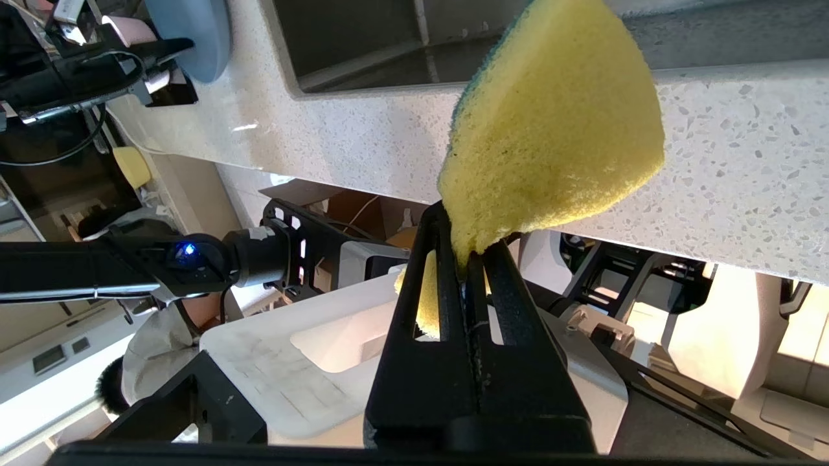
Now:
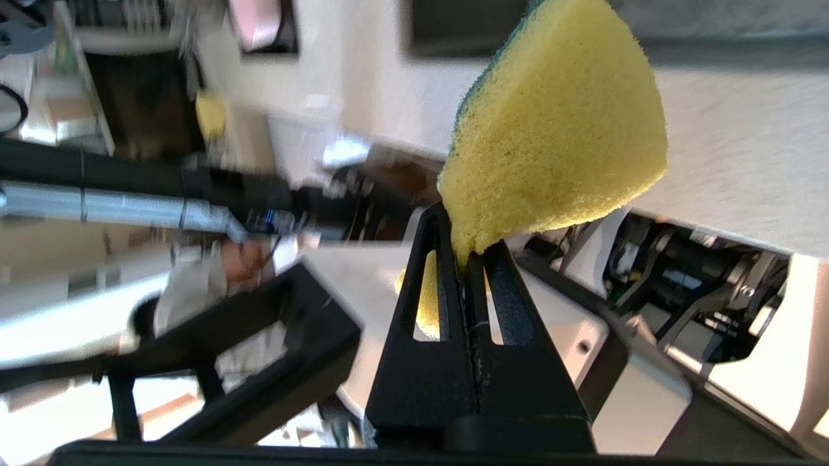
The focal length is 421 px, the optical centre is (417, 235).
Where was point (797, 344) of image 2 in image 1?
[746, 280]
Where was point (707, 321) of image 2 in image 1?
[665, 271]
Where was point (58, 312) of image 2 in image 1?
[28, 391]
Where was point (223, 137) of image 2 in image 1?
[152, 186]
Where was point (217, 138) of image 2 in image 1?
[147, 187]
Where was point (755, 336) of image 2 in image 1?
[709, 279]
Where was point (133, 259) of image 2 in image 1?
[97, 320]
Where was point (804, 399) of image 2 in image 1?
[760, 330]
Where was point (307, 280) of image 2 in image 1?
[209, 376]
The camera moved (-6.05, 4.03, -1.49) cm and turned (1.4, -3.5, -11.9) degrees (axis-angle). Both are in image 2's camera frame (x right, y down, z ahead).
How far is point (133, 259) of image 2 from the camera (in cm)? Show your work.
In image 1: (97, 320)
Lens distortion: small
With the camera's turn undone = (97, 320) rotated by (-1.4, 3.5, 11.9) degrees = (124, 264)
Parallax in x = 124 - 133 = -9 px, too small to triangulate
Depth by eye ~ 343.3 cm
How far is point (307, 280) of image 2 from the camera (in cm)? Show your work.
In image 1: (209, 376)
Lens distortion: small
With the camera's turn undone = (209, 376) rotated by (-1.4, 3.5, 11.9) degrees = (214, 341)
Parallax in x = 214 - 307 = -93 px
Pixels from centre = 214 - 417 = -203 px
Depth = (focal length * move right - pixels from centre * move ahead) / parallax = (421 * (-6.05) - (-203) * (-1.49)) / (-93) = (-2547.05 - 302.47) / (-93) = -2849.52 / (-93) = 30.6 cm
